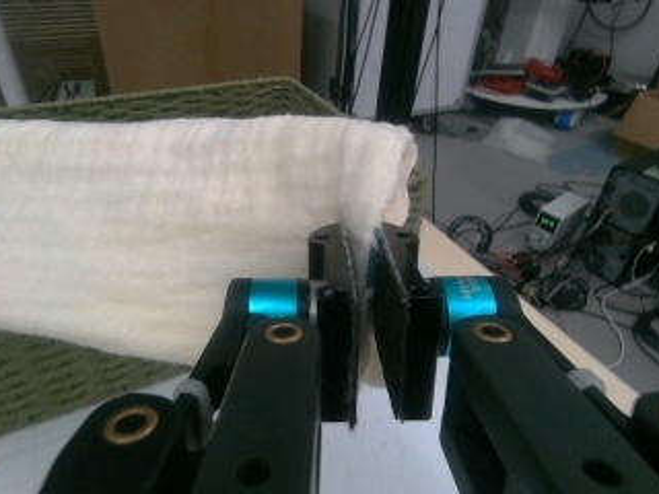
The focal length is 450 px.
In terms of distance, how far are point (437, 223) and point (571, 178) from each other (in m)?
0.795

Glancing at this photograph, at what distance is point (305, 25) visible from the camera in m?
2.165

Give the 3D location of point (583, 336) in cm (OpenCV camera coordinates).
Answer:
(71.2, 25.1, 127.7)

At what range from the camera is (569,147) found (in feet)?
7.674

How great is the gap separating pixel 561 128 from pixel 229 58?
187.1cm

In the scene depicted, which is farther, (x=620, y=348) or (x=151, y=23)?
(x=151, y=23)

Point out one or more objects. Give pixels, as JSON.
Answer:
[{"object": "cloth", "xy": [114, 256]}]

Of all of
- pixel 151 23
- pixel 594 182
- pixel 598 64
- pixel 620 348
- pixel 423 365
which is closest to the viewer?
pixel 423 365

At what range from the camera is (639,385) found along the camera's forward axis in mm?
1171

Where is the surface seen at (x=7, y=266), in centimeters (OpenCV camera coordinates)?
(-12.2, 0.7, 16.3)

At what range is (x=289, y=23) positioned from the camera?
171.4cm

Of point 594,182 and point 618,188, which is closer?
point 618,188

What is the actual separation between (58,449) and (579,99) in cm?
289.8

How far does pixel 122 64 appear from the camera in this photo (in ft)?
5.179

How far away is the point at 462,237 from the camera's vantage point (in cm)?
157.2

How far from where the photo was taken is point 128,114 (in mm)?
441

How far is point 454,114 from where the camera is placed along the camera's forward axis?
8.638 feet

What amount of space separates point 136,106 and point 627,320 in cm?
143.2
